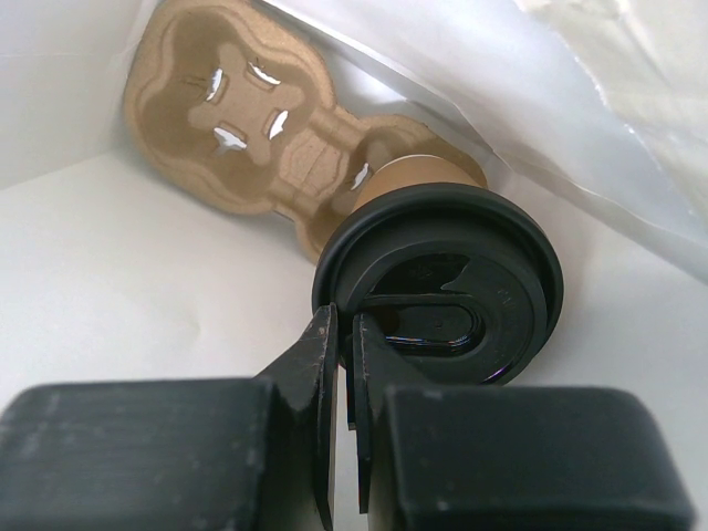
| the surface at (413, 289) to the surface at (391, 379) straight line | 2.3in |
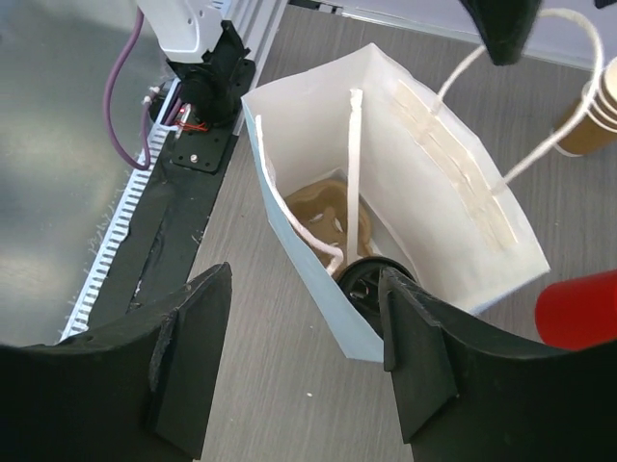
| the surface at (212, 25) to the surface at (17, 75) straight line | 15.3in |
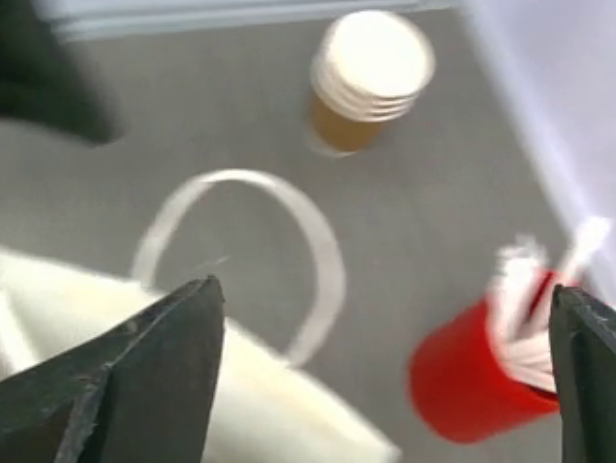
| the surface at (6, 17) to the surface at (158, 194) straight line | 18.7in |
